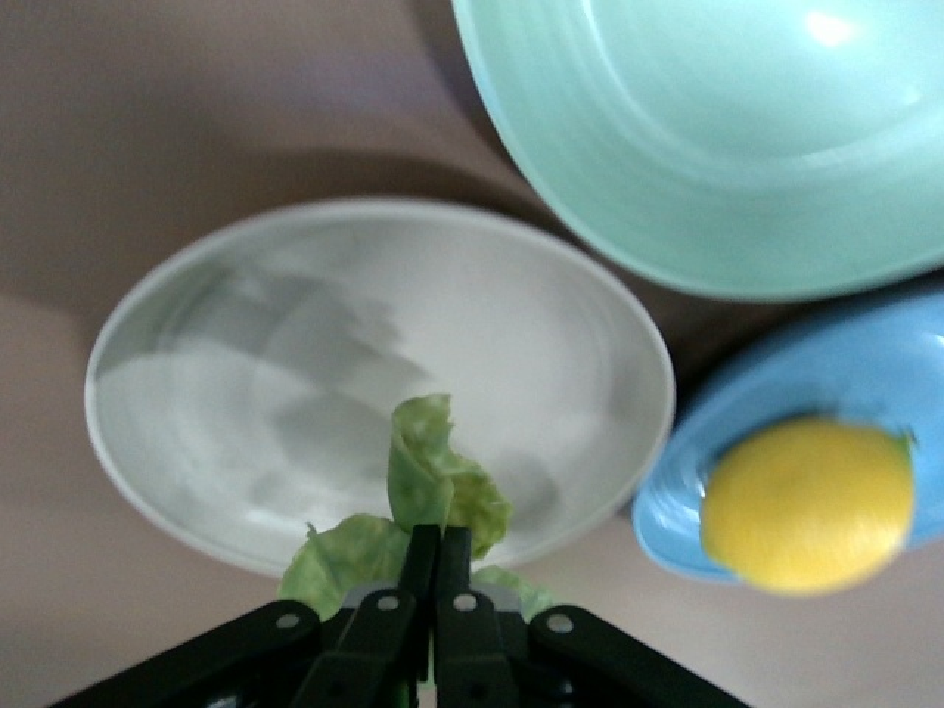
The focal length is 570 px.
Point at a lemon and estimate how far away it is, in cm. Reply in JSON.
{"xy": [807, 508], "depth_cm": 22.1}
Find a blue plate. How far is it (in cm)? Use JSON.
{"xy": [863, 362], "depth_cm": 21.0}
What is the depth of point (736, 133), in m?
0.150
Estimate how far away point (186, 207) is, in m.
0.157
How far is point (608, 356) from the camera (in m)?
0.196
